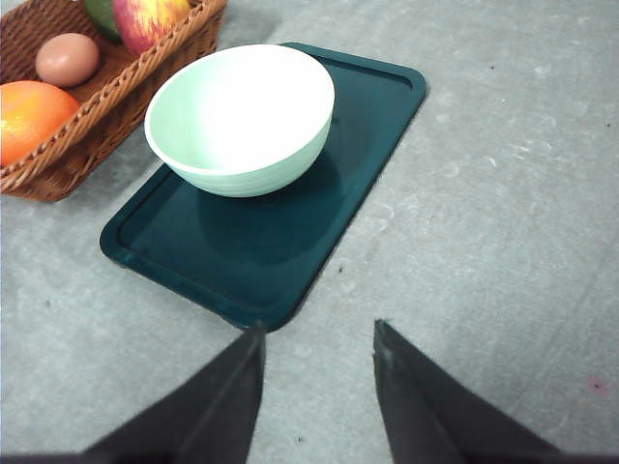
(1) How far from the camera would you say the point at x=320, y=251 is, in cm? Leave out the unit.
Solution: 29.8
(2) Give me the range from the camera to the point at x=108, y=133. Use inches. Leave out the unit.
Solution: 14.5
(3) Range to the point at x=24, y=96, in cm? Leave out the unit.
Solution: 33.0
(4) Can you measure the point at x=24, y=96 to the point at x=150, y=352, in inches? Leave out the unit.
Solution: 8.6
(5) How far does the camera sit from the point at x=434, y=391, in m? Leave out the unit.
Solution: 0.085
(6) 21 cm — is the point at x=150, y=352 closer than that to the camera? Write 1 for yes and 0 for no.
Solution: 0
